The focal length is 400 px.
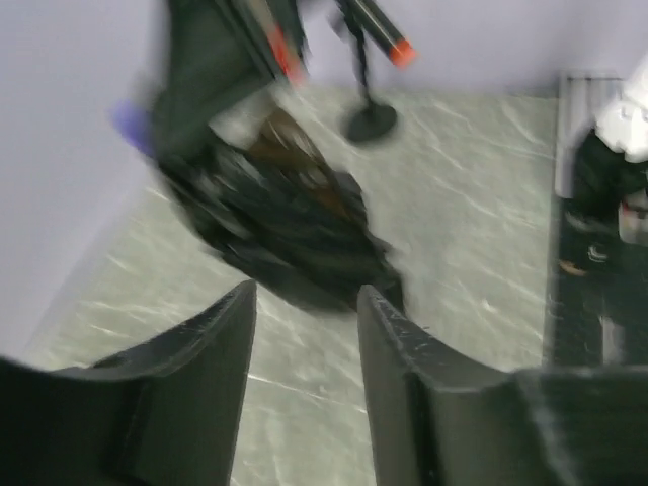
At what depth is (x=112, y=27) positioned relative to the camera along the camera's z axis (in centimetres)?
66.7

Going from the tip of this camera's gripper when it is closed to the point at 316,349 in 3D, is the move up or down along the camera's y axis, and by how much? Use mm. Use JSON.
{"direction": "down", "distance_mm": 125}

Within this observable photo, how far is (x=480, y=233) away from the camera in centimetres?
58.2

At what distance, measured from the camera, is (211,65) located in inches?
7.66

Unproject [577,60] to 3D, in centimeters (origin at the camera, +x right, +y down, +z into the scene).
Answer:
(44.4, -32.3, 68.3)

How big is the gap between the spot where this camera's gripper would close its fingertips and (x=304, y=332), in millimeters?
420

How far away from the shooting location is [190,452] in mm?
80

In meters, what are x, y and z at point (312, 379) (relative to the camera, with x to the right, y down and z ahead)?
(-0.014, 0.176, 0.522)

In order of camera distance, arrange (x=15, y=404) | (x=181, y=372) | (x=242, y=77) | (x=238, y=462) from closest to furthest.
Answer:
(x=15, y=404)
(x=181, y=372)
(x=242, y=77)
(x=238, y=462)

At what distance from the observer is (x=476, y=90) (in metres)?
0.73

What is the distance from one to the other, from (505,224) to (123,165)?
68.6 cm

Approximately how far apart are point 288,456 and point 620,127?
0.53 meters

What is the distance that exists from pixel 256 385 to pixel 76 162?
481 mm

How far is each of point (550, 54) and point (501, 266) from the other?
0.42 metres

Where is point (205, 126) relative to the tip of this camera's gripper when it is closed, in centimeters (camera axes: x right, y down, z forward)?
(-5.6, -8.0, 5.7)

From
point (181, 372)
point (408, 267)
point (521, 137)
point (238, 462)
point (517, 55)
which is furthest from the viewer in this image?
point (517, 55)

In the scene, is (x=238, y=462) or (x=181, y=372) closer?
(x=181, y=372)

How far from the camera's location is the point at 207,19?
0.19 m

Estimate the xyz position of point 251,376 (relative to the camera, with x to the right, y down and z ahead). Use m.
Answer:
(-0.097, 0.178, 0.539)

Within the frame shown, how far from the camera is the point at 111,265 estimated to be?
2.237 feet

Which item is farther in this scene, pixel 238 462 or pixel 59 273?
pixel 59 273

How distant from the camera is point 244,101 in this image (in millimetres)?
202

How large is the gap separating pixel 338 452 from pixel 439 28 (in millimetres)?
702

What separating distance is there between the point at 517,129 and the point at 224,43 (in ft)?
2.02

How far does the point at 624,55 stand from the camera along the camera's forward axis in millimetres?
655

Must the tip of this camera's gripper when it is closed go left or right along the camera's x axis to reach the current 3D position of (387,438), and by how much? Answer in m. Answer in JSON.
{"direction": "right", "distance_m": 0.020}
